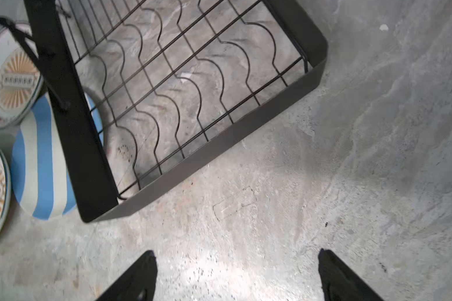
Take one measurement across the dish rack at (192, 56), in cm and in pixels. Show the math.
Actual size: about 30.3 cm
Edges: (52, 104), (307, 15)
Apparent size = sqrt((307 - 52)^2 + (104 - 15)^2) = 270 px
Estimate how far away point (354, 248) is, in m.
0.196
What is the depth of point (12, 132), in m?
0.367
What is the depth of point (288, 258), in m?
0.211
